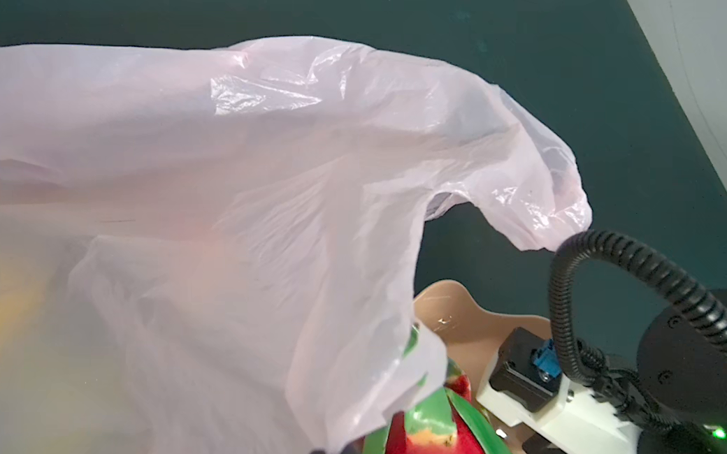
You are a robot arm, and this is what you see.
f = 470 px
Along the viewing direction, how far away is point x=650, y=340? About 234 mm
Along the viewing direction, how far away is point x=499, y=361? About 283 mm
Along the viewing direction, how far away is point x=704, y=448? About 227 mm
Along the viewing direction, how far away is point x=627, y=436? About 256 mm
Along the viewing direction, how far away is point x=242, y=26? About 424 mm
